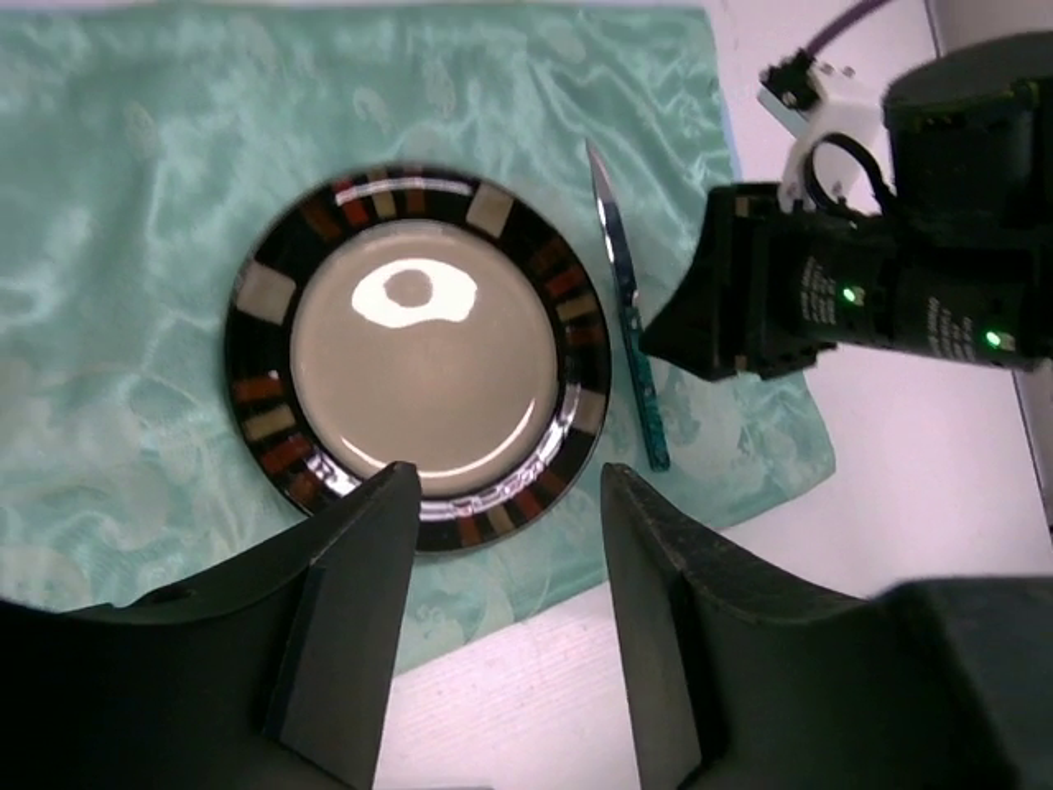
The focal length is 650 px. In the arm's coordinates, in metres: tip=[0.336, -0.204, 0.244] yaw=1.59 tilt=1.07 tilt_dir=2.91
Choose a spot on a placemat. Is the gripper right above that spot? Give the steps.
Placemat: at (148, 198)
Going straight down, the gripper lands at: (351, 483)
Offset right in the image ~ -0.106 m
Offset up in the image ~ 0.144 m
Image right, in the arm's axes = (cos(yaw), sin(yaw)) = (cos(1.59), sin(1.59)) = (-0.019, 1.000)
Image up, in the arm's axes = (-sin(yaw), cos(yaw)) = (-1.000, -0.019)
Move = offset right * image right + offset up * image up = -0.106 * (-0.019, 1.000) + 0.144 * (-1.000, -0.019) = (-0.142, -0.109) m
New position = tip + move = (0.336, -0.204) + (-0.142, -0.109) = (0.194, -0.313) m
Distance to move = sqrt((-0.142)**2 + (-0.109)**2) = 0.179 m
Lined up (within 0.02 m)? 0.179 >= 0.02, so no
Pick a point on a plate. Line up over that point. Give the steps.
Plate: at (422, 354)
Going straight down, the gripper lands at: (351, 483)
Offset right in the image ~ 0.038 m
Offset up in the image ~ 0.074 m
Image right, in the arm's axes = (cos(yaw), sin(yaw)) = (cos(1.59), sin(1.59)) = (-0.019, 1.000)
Image up, in the arm's axes = (-sin(yaw), cos(yaw)) = (-1.000, -0.019)
Move = offset right * image right + offset up * image up = 0.038 * (-0.019, 1.000) + 0.074 * (-1.000, -0.019) = (-0.075, 0.037) m
New position = tip + move = (0.336, -0.204) + (-0.075, 0.037) = (0.261, -0.167) m
Distance to move = sqrt((-0.075)**2 + 0.037**2) = 0.084 m
Lined up before moving (within 0.02 m)? 0.084 >= 0.02, so no
